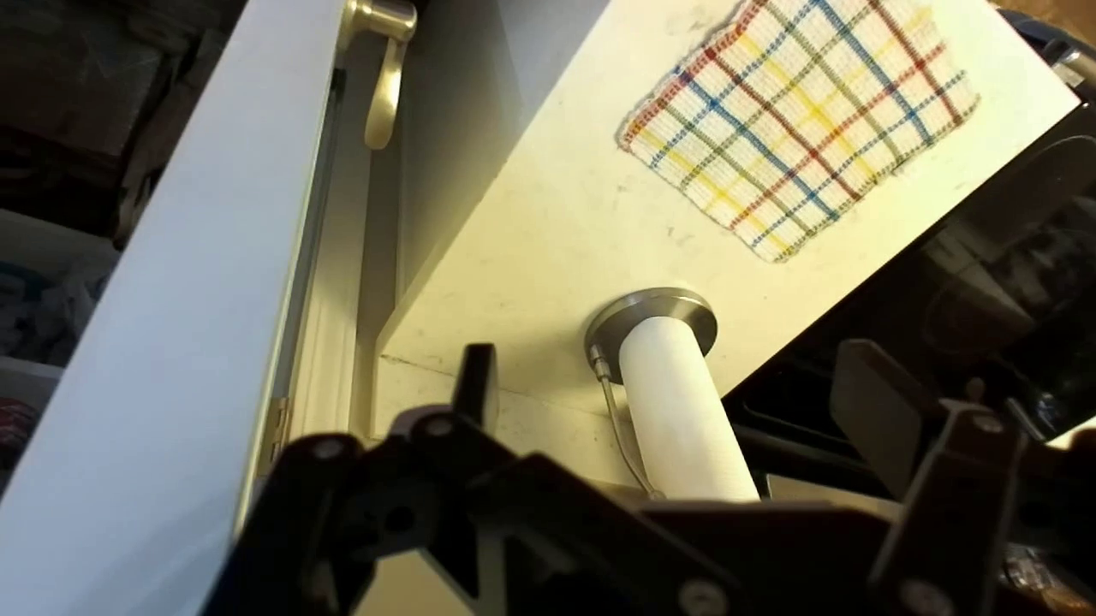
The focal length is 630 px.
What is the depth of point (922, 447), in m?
0.127
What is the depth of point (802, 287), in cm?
78.9
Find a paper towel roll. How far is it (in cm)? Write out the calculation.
Pixel: (694, 460)
Edges: (636, 435), (720, 402)
Span in the image = √((720 - 636)² + (435 - 402)²) = 90 px
True span ≈ 10.4 cm
Distance = focal length × true span / span in the image = 630 × 10.4 / 90 = 72.8 cm
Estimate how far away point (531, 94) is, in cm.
59.7
